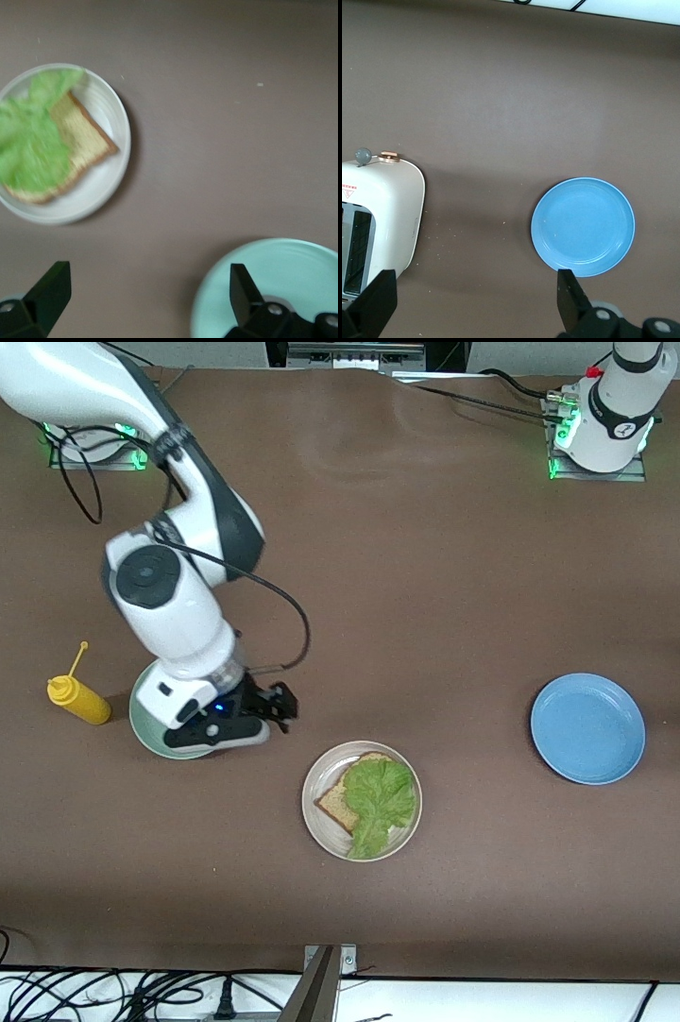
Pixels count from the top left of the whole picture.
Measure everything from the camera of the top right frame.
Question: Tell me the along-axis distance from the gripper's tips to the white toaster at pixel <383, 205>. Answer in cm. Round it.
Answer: The white toaster at pixel <383, 205> is 22 centimeters ahead.

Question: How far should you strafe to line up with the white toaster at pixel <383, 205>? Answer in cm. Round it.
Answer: Maybe 15 centimeters to the left.

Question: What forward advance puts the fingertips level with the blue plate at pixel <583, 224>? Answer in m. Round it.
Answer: Something like 0.37 meters.

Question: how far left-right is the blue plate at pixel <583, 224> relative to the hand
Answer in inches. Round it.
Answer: About 7 inches to the right, I think.

